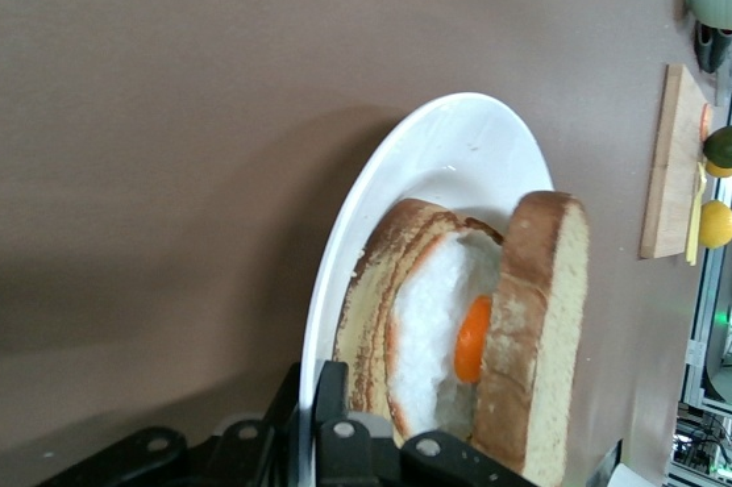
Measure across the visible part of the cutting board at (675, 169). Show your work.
Actual size ≈ 23.4 cm
Endpoints: (663, 256), (689, 73)
Size in pixels = sqrt((689 - 663)^2 + (256 - 73)^2) = 185 px
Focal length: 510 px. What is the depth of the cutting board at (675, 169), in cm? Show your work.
Depth = focal length * actual size / size in pixels = 510 * 23.4 / 185 = 64.5 cm
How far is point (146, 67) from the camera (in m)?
0.13
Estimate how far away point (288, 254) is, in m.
0.18
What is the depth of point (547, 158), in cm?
35.3
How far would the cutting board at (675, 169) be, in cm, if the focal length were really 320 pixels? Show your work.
Depth = focal length * actual size / size in pixels = 320 * 23.4 / 185 = 40.5 cm
